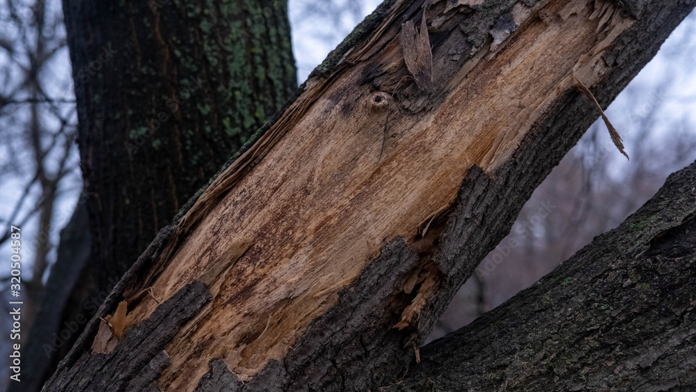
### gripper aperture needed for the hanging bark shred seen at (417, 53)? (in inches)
I'd say 1.2 in.

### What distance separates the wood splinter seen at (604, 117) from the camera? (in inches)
Roughly 23.1 in from the viewpoint.

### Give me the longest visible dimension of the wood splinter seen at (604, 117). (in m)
It's 0.114 m long.

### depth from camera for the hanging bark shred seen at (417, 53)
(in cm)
Approximately 56.1 cm.

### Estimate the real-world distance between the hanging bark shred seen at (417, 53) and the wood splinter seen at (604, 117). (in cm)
Roughly 22.7 cm.

